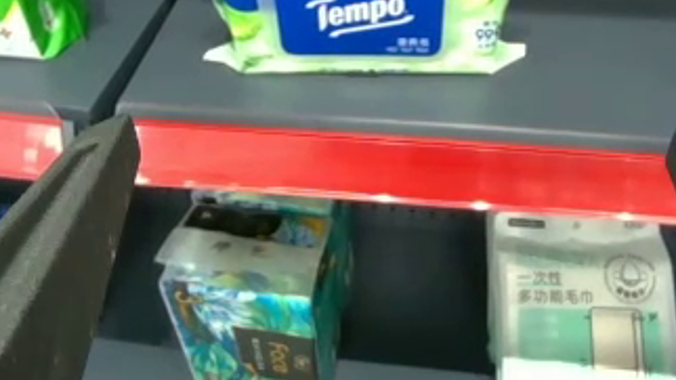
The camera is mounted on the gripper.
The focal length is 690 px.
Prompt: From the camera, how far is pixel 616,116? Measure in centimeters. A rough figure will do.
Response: 40 cm

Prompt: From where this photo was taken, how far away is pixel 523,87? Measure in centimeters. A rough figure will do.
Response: 42 cm

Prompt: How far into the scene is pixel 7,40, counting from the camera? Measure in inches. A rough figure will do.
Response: 18 in

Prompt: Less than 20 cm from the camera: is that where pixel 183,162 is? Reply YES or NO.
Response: NO

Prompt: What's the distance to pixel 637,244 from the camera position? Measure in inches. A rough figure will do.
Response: 28 in

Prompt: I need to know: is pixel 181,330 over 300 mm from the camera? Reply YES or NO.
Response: YES

